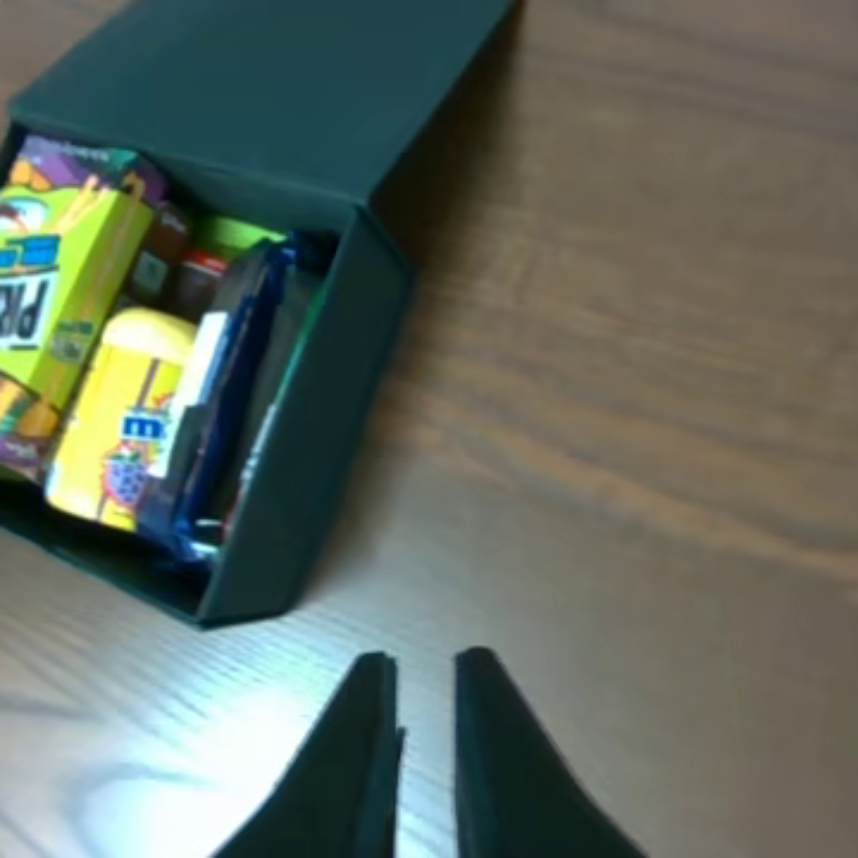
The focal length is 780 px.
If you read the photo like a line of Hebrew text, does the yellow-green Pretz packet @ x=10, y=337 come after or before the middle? after
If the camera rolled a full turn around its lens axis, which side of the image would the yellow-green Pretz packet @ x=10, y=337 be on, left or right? left
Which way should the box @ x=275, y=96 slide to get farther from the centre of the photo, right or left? left
